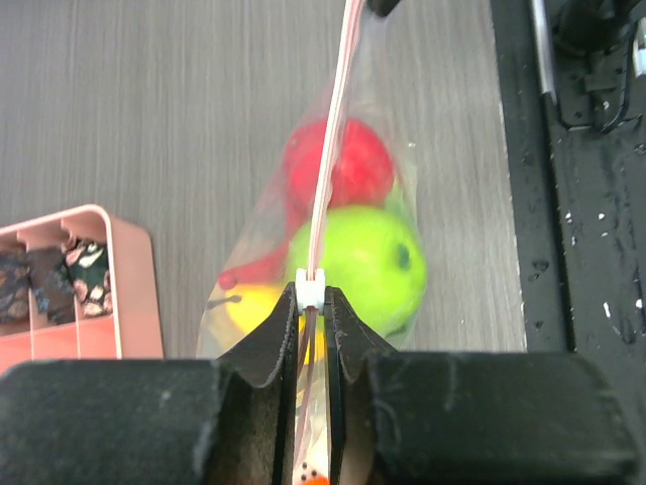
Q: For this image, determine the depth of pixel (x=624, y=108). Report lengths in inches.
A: 15.0 inches
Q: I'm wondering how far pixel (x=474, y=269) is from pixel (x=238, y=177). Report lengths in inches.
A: 11.2 inches
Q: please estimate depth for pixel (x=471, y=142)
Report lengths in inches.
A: 16.5 inches
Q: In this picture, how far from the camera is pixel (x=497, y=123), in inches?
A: 16.4 inches
